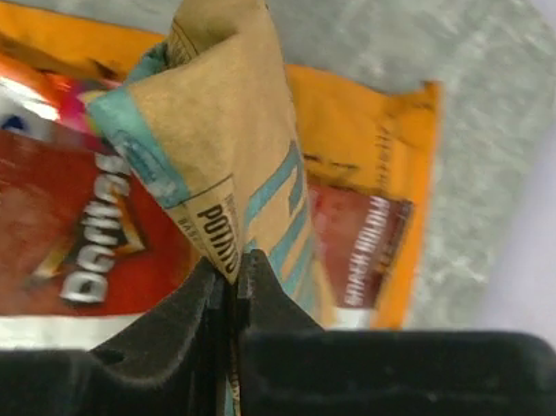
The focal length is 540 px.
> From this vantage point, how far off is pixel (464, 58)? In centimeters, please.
40
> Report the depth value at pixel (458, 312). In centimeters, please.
45
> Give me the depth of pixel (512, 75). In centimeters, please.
44
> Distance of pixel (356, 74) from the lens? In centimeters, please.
34
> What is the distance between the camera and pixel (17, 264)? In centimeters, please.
19
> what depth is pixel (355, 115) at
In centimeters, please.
31
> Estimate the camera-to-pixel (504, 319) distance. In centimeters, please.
49
